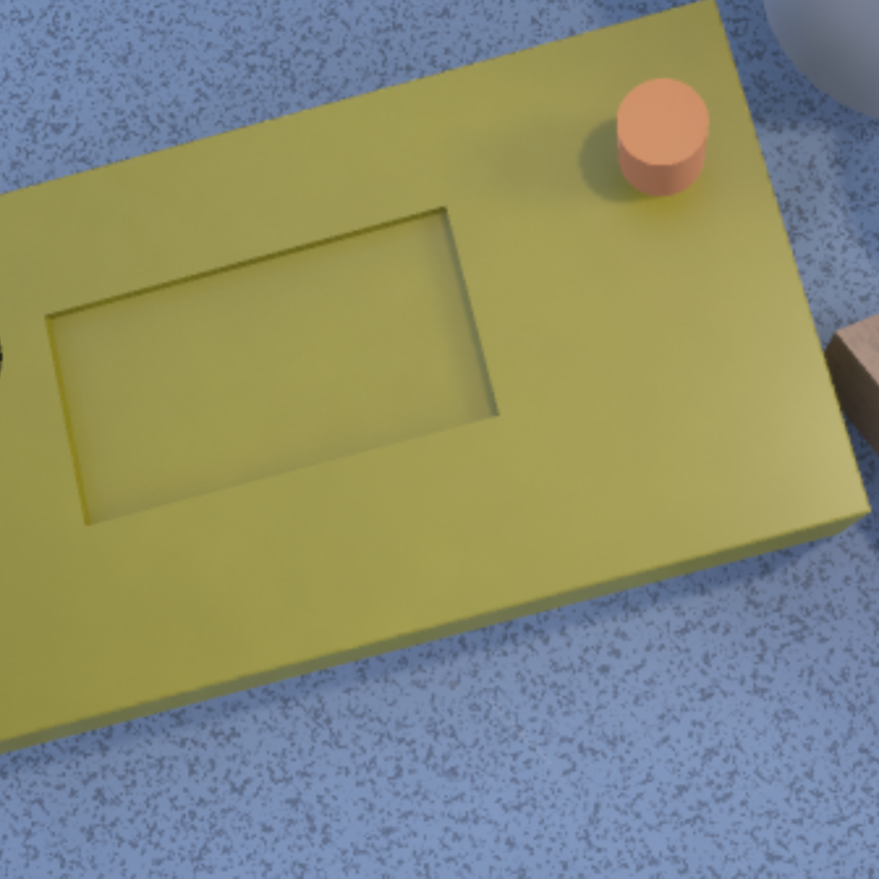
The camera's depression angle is 78 degrees.
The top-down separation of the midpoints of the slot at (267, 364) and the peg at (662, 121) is 9.2 cm.
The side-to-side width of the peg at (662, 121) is 1.8 cm.
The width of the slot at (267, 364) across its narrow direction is 4.6 cm.
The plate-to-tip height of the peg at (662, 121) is 1.9 cm.
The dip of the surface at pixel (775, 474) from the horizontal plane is 0 degrees.
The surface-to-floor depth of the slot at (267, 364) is 0.4 cm.
